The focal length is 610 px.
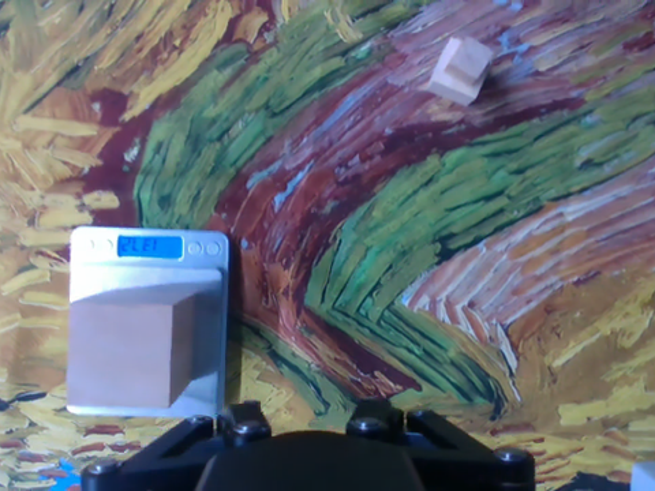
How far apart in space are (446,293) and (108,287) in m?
0.225

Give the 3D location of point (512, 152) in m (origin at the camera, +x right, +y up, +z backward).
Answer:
(0.123, 0.062, -0.413)

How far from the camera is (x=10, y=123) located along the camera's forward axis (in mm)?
415

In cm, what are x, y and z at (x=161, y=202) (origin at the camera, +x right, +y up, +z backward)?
(-11.2, 2.9, -41.4)

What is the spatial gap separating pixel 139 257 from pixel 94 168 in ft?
0.225

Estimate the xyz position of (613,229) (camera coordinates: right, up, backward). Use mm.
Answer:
(190, 10, -414)

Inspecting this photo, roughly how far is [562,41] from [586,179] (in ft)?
0.303

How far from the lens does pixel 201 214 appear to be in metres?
0.415

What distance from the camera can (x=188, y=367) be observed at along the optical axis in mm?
385

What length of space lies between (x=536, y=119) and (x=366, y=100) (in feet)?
0.374

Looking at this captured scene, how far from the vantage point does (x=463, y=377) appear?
417 millimetres

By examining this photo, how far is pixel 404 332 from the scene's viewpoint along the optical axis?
1.366ft

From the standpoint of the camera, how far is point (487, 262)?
41.5 cm

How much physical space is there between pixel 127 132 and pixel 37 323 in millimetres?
143

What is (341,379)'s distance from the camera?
0.417 metres

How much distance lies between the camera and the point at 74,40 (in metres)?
0.413

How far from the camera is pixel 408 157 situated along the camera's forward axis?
0.413 m

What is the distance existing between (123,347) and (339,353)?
0.143 meters
